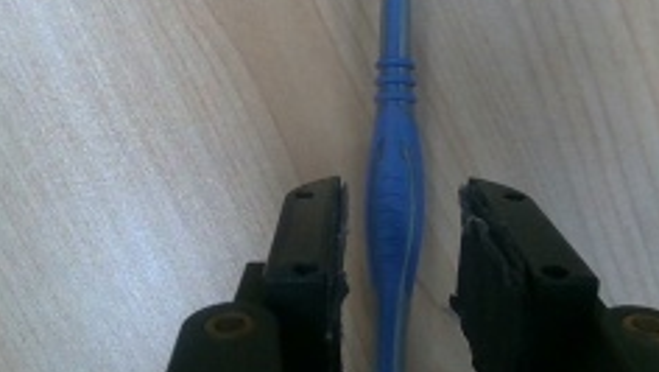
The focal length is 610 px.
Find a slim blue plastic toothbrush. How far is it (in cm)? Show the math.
Location: (403, 191)
Endpoints: (367, 203), (423, 204)
Size in pixels = √((423 - 367)² + (204 - 203)²) = 56 px
Physical size ≈ 1.2 cm
Distance from the camera = focal length × physical size / size in pixels = 610 × 1.2 / 56 = 13.1 cm
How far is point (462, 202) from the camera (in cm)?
10.7
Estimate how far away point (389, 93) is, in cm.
12.5
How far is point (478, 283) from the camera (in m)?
0.091
